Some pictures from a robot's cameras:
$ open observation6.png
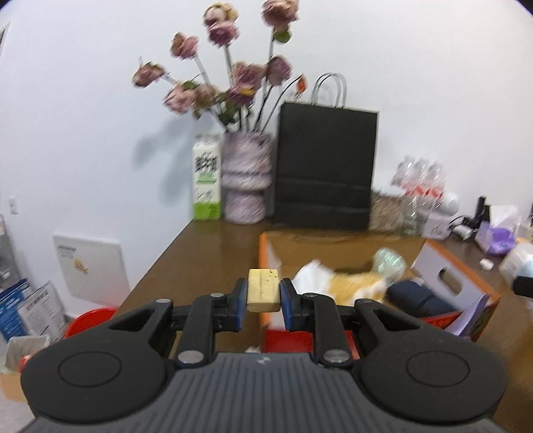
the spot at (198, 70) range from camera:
63.6 cm.
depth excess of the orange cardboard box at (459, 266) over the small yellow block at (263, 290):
17.3 cm.
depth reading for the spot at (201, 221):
66.5 cm.
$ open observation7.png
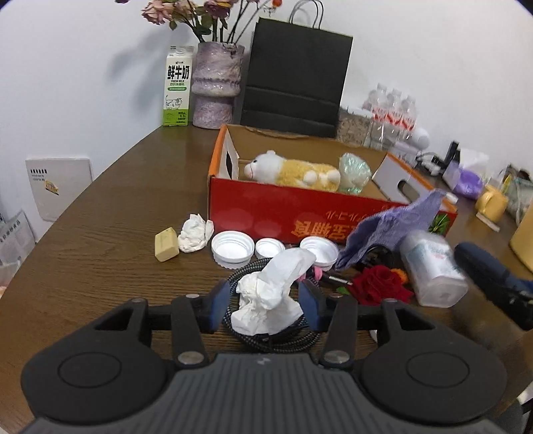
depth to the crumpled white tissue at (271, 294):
15.3 cm.
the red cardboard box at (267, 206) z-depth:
23.8 cm.
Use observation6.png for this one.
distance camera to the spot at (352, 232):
64.8 cm.
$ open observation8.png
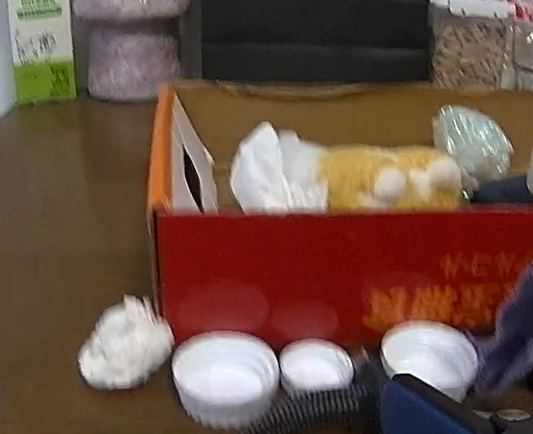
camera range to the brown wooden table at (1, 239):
35.9 cm.
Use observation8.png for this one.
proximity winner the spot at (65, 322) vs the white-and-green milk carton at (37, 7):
The spot at (65, 322).
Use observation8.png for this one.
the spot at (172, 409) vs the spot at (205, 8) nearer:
The spot at (172, 409).
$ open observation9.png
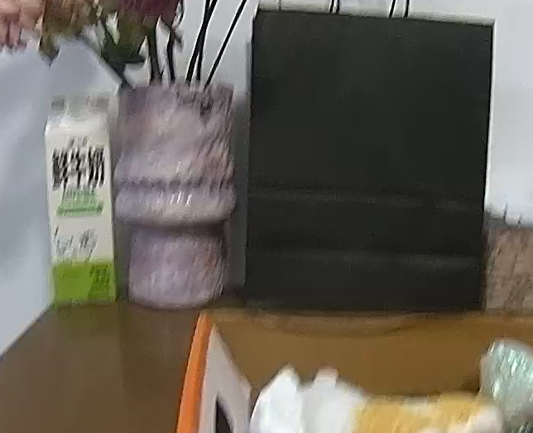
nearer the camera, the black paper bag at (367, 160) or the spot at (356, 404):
The spot at (356, 404).
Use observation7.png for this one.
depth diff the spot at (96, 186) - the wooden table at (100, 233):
7.8 cm.
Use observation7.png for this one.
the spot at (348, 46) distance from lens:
49.5 cm.
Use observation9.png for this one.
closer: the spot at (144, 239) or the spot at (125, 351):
The spot at (125, 351).
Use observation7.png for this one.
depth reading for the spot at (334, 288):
22.8 cm.
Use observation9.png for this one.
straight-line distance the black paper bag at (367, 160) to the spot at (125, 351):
31.3 cm.
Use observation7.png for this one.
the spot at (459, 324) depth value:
20.0 cm.
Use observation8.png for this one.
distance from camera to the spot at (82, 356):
24.1 cm.
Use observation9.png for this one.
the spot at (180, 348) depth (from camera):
55.5 cm.
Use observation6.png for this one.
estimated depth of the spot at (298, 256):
43.1 cm.
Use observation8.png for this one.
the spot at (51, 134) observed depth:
55.3 cm.
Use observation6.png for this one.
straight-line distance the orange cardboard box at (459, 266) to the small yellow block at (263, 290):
37.0 cm.
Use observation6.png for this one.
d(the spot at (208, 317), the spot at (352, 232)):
62.2 cm.
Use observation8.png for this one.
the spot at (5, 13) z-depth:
71.7 cm.
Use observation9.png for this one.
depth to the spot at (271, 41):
63.4 cm.
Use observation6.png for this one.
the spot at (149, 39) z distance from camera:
59.2 cm.
